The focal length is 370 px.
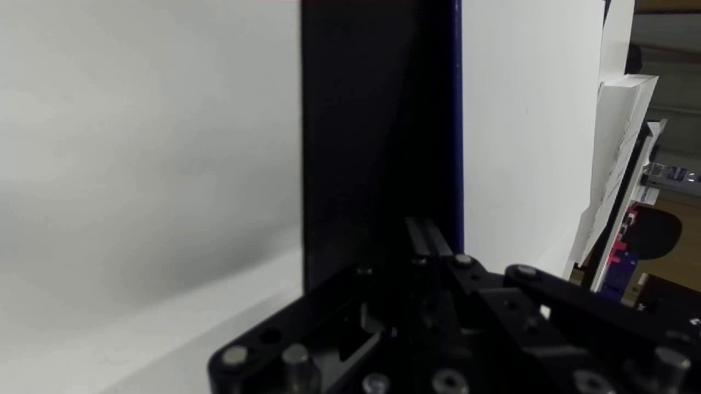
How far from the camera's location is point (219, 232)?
105 millimetres

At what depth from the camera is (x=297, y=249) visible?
130 mm

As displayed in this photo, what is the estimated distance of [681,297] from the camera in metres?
1.943

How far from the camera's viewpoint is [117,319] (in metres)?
0.090

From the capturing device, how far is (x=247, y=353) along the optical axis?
0.087m

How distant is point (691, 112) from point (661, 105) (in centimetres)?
17.3

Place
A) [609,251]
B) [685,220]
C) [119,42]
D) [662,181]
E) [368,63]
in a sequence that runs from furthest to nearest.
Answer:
[685,220] → [609,251] → [662,181] → [368,63] → [119,42]

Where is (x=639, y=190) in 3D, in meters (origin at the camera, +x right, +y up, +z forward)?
(1.482, 0.029, 1.884)

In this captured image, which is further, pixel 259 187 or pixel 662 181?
pixel 662 181

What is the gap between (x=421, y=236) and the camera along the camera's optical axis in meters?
0.145

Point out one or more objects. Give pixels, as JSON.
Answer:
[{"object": "cover", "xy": [526, 126]}]

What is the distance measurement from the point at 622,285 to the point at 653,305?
0.459 m

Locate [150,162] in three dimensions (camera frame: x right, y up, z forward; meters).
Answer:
(-0.044, 0.008, 0.085)

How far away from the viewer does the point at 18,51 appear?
0.064 meters

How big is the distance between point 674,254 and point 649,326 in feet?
12.453

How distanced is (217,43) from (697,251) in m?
3.902

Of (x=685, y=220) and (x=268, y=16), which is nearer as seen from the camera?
(x=268, y=16)

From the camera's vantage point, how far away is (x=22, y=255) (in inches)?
2.86
